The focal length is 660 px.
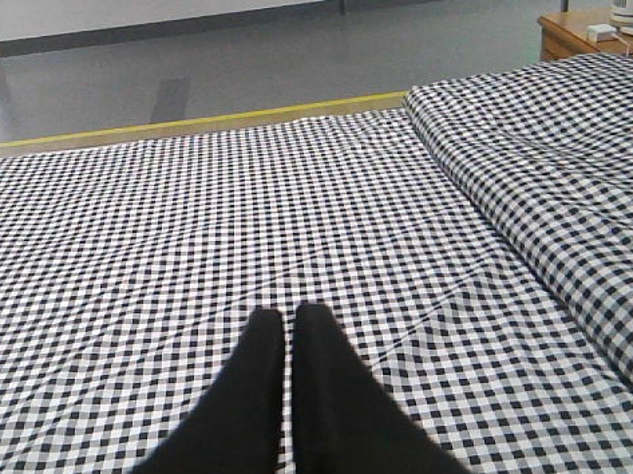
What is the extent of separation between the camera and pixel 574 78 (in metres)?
1.272

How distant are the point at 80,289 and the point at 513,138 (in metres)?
0.743

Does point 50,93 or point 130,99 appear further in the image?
point 50,93

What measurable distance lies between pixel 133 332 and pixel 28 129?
2.638 m

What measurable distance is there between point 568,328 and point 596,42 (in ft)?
3.901

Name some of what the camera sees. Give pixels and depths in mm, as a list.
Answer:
- checked fabric (145, 229): 1117 mm

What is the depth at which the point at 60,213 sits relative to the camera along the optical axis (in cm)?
120.5

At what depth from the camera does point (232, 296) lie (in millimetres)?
921

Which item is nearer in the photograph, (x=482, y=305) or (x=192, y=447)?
(x=192, y=447)

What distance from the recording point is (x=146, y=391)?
0.776 metres

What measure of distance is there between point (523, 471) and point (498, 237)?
403 mm

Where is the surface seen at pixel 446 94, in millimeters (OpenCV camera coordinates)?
(263, -290, 1340)

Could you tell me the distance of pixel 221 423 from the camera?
0.265 ft

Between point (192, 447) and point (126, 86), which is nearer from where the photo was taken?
point (192, 447)

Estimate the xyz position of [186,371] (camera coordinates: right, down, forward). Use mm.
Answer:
(-155, 160, 800)

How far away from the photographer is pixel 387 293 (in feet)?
2.917

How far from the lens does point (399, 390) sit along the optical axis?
0.741m

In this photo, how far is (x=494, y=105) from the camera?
4.128 feet
